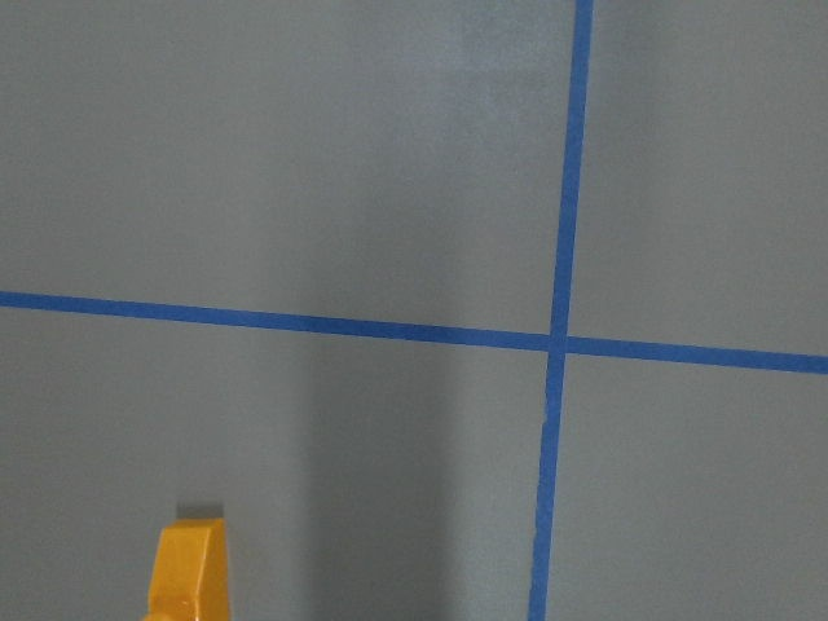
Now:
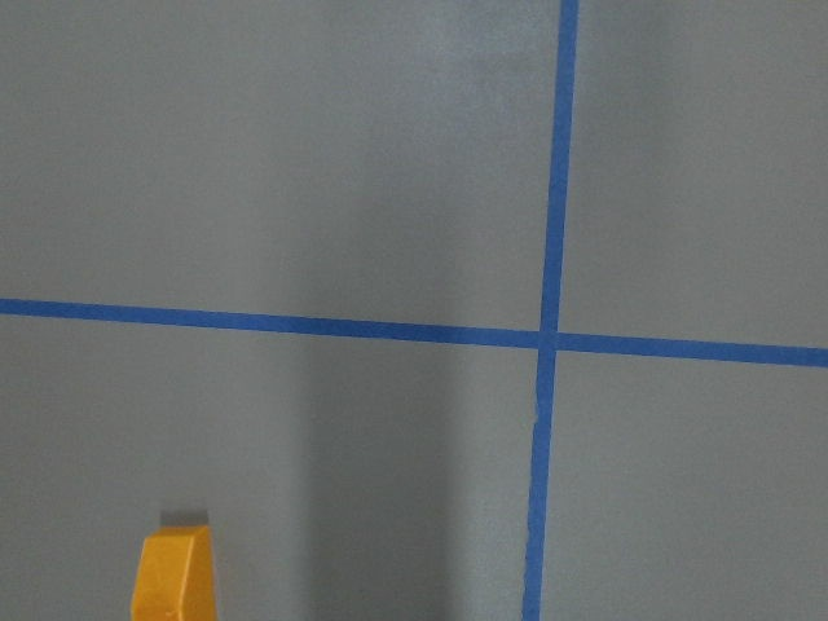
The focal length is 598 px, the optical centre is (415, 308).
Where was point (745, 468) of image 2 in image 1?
[746, 470]
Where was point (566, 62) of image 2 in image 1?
[578, 79]
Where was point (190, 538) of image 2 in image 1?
[206, 530]
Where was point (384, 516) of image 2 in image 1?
[396, 512]
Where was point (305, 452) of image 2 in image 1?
[320, 448]
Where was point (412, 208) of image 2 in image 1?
[428, 215]
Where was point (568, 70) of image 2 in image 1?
[580, 86]
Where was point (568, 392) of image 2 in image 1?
[576, 394]
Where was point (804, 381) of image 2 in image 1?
[802, 387]
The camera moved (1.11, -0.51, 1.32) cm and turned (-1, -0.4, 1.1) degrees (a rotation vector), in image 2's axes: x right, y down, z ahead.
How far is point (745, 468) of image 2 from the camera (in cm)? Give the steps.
Same point in image 1: (746, 470)
Lens distortion: small
Without the rotation = (746, 470) rotated by (1, 0.4, -1.1) degrees = (753, 453)
Shift in y = 453 − 468 = -15 px
Pixels from centre = 453 − 308 = 145 px
Depth = (focal length × move down − pixels from centre × move ahead) ÷ shift = (598 × (-0.51) − 145 × 1.32) ÷ (-15) = (-304.98 − 191.4) ÷ (-15) = -496.38 ÷ (-15) = 33.1 cm
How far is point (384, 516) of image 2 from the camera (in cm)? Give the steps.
Same point in image 1: (396, 512)
Lens distortion: small
Without the rotation = (396, 512) rotated by (1, 0.4, -1.1) degrees = (404, 501)
Shift in x = 404 − 384 = 20 px
Pixels from centre = 404 − 415 = -11 px
Depth = (focal length × move right − pixels from centre × move ahead) ÷ shift = (598 × 1.11 − (-11) × 1.32) ÷ 20 = (663.78 − (-14.52)) ÷ 20 = 678.3 ÷ 20 = 33.9 cm
